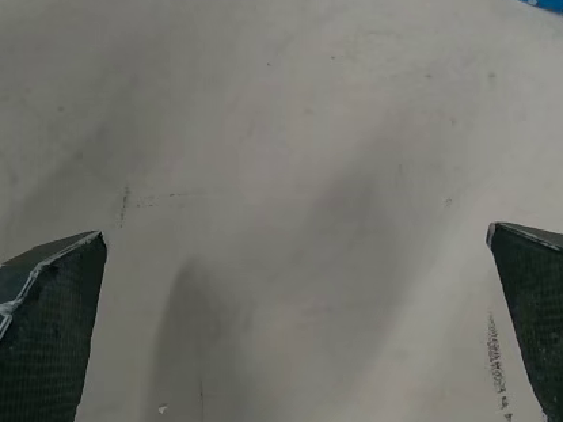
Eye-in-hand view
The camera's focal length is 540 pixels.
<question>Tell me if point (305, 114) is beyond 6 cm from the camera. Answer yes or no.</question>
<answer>Yes</answer>
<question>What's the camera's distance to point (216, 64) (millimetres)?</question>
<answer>Somewhere near 146 mm.</answer>
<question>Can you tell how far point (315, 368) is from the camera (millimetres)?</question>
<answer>Close to 119 mm.</answer>
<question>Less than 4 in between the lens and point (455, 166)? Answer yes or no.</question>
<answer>No</answer>
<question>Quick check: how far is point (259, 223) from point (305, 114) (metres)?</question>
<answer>Around 0.034 m, point to point.</answer>
